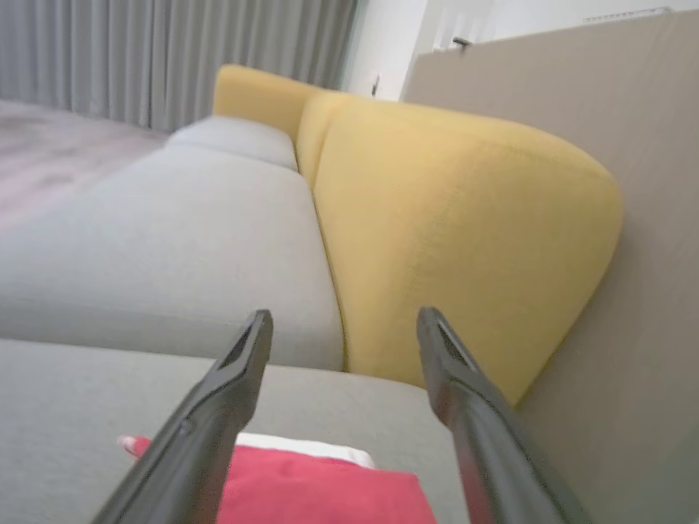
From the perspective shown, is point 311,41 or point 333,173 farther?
point 311,41

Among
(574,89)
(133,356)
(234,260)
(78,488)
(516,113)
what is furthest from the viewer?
(516,113)

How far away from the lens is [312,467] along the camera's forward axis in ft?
0.731

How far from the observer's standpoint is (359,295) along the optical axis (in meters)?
0.598

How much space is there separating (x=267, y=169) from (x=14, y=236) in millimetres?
851

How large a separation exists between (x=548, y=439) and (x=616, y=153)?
46.7 cm

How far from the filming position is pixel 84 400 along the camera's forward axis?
0.281m

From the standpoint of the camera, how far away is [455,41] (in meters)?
1.175

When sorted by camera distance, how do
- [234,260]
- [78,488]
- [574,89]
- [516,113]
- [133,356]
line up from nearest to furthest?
1. [78,488]
2. [133,356]
3. [234,260]
4. [574,89]
5. [516,113]

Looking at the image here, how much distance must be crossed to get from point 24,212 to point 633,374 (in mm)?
1826

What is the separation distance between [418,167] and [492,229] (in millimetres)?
137

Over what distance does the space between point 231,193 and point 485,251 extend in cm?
67.1

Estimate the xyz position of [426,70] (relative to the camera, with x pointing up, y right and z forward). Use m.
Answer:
(0.725, 0.290, 1.423)

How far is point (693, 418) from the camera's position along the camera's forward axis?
1.304ft

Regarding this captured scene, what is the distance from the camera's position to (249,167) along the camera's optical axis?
4.067 feet

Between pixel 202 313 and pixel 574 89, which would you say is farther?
pixel 574 89

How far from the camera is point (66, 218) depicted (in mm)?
593

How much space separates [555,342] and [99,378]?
1.950 ft

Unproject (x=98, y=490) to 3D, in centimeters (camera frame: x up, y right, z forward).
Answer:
(-15.2, -16.7, 21.7)

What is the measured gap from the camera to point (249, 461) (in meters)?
0.220

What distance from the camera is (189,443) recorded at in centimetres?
6.3

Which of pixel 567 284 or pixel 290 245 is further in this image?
pixel 290 245

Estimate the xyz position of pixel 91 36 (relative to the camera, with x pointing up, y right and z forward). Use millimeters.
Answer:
(1807, -2057, 2844)
